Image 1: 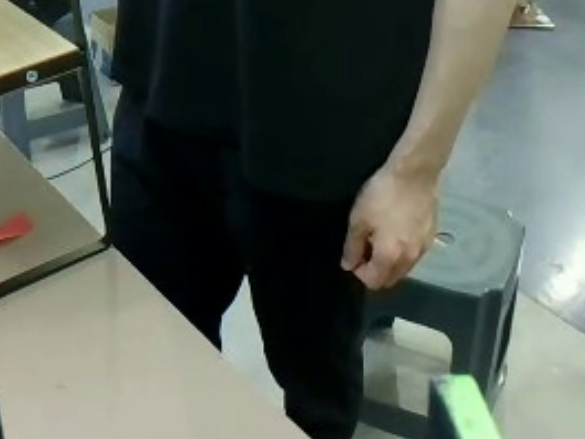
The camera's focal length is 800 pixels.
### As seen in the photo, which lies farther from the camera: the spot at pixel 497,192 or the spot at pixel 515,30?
The spot at pixel 515,30

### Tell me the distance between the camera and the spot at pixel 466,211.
4.5 feet

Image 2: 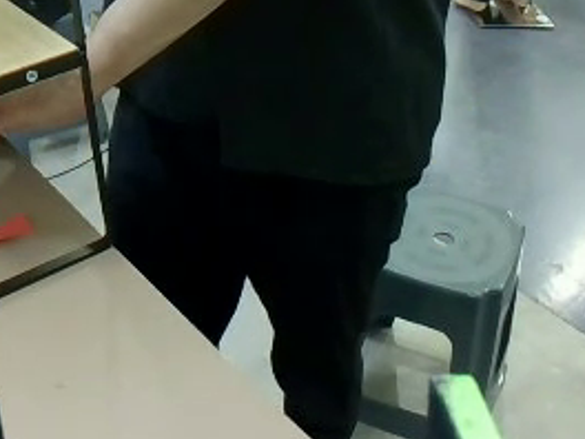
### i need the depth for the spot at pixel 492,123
8.1 feet

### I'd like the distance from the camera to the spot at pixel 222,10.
2.1 feet

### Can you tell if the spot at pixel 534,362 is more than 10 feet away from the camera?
No

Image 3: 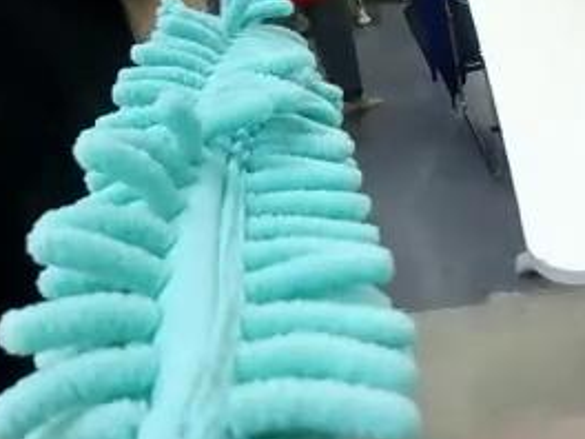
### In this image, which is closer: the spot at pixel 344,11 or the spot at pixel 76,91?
The spot at pixel 76,91

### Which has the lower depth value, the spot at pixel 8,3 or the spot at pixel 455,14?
The spot at pixel 8,3

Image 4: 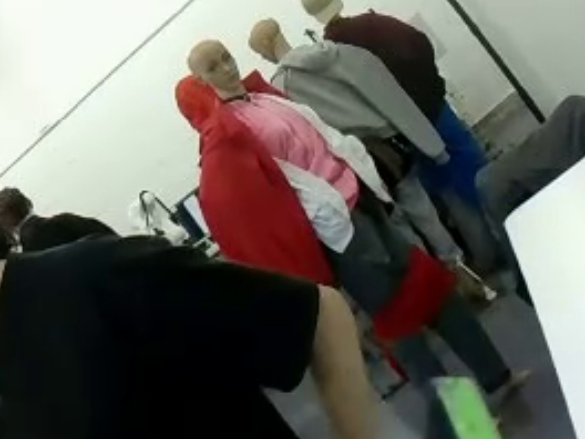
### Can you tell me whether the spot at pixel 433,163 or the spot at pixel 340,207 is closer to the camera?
The spot at pixel 340,207

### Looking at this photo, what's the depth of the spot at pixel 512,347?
10.1 feet

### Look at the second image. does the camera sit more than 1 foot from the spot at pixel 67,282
Yes

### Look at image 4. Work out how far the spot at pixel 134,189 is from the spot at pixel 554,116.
11.6 feet

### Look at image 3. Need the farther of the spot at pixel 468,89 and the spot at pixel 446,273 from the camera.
The spot at pixel 468,89

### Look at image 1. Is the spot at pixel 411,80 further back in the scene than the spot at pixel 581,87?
No

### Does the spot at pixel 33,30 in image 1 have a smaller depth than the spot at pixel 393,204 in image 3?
Yes

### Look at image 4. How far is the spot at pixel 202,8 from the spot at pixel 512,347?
10.0 feet

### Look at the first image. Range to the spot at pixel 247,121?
2.3 feet

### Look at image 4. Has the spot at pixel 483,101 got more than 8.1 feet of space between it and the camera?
Yes

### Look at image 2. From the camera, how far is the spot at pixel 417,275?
4.1 feet

